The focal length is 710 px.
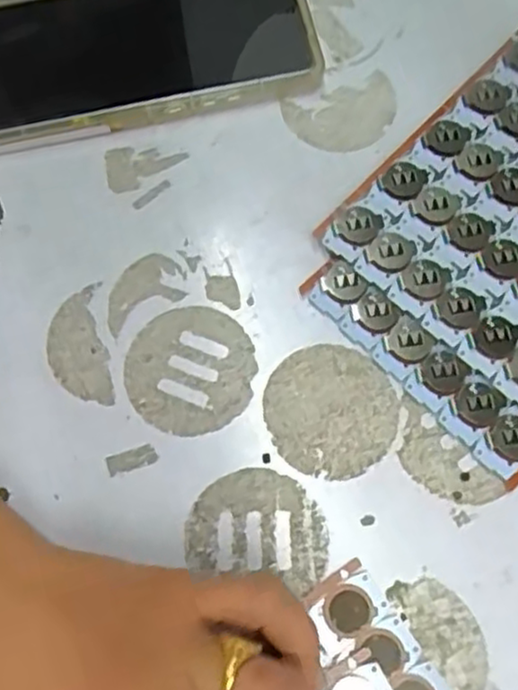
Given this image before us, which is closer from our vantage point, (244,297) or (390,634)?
(390,634)

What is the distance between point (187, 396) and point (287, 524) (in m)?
0.065

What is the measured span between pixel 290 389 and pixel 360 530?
6.2cm

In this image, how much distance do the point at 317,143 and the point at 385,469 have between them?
0.508 ft

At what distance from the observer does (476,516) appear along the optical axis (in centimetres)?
28.2

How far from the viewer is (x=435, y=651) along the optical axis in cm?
26.8

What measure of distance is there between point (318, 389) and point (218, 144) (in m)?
0.128

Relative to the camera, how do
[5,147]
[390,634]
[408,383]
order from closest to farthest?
[390,634]
[408,383]
[5,147]

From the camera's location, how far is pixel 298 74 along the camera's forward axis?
0.330m

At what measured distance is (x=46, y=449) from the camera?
28.9 cm

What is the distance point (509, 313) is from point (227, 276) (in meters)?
0.120

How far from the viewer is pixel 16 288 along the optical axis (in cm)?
31.1

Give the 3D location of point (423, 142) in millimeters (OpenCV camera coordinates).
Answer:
(74, -92, 317)

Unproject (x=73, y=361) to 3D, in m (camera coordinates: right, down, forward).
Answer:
(-0.079, 0.006, 0.300)

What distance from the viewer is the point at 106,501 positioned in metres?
0.284

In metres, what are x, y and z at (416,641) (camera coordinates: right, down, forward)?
(0.057, 0.107, 0.268)

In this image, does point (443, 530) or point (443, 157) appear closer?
point (443, 530)

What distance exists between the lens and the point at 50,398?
0.297 m

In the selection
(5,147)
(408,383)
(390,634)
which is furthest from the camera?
(5,147)

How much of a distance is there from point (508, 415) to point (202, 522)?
0.128 meters

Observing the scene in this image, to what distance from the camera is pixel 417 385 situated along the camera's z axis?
0.293 metres

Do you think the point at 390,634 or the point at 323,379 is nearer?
the point at 390,634

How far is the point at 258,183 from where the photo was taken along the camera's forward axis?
0.325 m
